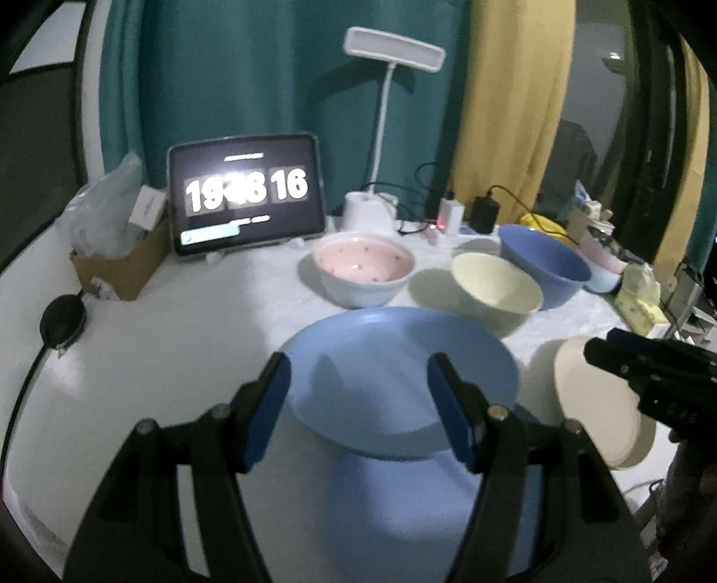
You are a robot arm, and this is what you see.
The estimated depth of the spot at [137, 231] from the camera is 265 millimeters.
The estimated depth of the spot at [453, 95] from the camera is 406 millimeters.
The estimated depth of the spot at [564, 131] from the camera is 670 millimeters.
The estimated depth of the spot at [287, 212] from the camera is 410 millimeters.
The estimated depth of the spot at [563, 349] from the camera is 255 millimeters.
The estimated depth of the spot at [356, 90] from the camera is 362 millimeters.
